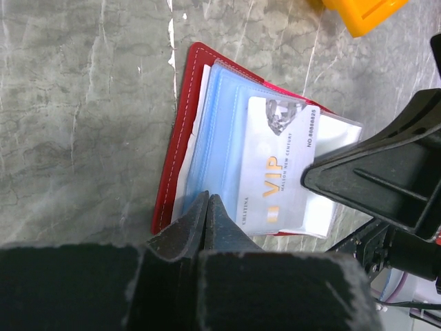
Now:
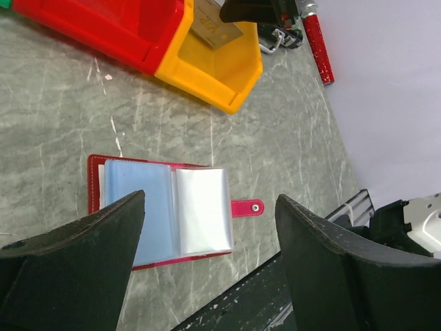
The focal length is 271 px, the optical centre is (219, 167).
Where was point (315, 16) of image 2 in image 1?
out of view
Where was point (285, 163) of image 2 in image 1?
[375, 129]
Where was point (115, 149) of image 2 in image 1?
[164, 43]
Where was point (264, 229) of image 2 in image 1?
hidden
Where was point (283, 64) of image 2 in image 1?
out of view
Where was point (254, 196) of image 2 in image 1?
hidden
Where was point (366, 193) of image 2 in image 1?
hidden
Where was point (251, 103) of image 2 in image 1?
hidden
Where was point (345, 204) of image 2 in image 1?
hidden
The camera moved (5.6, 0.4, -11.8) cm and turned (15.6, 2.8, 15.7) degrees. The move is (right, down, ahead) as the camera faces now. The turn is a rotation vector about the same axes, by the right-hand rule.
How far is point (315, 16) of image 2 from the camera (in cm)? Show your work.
In image 1: out of view, so can't triangulate
Depth ≈ 70.8 cm
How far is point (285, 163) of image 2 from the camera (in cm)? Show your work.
In image 1: (375, 129)
Lens distortion: small
With the camera's turn undone = (375, 129) rotated by (-15.6, -2.8, -15.7) degrees = (350, 165)
Disparity in x = 350 - 285 = 65 px
Pixels from centre = 350 - 219 = 131 px
Depth = (focal length · move right - pixels from centre · move ahead) / disparity = (271 · 5.6 - 131 · (-11.8)) / 65 = (1517.6 - (-1545.8)) / 65 = 3063.4 / 65 = 47.1 cm
